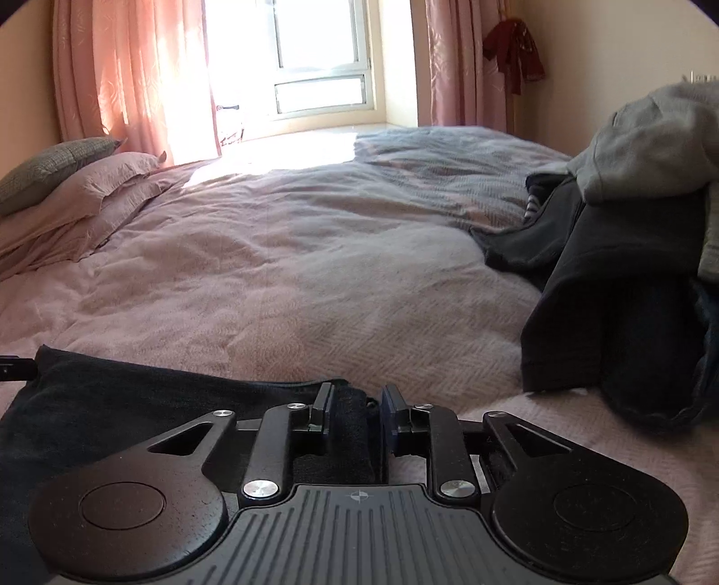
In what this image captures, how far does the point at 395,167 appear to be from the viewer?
2.386ft

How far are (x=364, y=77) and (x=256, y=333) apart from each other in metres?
2.513

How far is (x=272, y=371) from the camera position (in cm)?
23.5

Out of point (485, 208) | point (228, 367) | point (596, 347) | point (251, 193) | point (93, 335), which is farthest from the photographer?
point (251, 193)

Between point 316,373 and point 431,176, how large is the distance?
0.560 m

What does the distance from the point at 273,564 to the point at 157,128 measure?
2.046 m

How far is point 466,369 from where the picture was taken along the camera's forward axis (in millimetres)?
216

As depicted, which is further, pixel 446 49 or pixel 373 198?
pixel 446 49

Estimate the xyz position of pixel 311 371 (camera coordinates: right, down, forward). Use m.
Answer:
(-0.029, 0.038, 0.230)

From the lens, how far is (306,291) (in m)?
0.306

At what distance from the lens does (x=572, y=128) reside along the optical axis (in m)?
1.265

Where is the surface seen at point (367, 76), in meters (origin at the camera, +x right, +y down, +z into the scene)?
(0.106, -1.767, 2.038)

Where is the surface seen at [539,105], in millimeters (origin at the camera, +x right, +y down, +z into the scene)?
(1065, -1202, 1432)

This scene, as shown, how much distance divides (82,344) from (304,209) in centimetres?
38.8

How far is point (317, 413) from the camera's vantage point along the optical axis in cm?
10.0

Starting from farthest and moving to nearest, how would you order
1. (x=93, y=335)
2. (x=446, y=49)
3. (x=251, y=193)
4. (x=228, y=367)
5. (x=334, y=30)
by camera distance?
1. (x=334, y=30)
2. (x=446, y=49)
3. (x=251, y=193)
4. (x=93, y=335)
5. (x=228, y=367)

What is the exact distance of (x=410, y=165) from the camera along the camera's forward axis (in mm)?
724

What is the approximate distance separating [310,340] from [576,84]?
1.869 meters

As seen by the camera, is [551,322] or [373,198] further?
[373,198]

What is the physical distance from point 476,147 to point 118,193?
3.302ft

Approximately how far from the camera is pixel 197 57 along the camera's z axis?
4.322ft

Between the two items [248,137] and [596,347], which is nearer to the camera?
[596,347]

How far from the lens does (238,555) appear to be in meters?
0.041
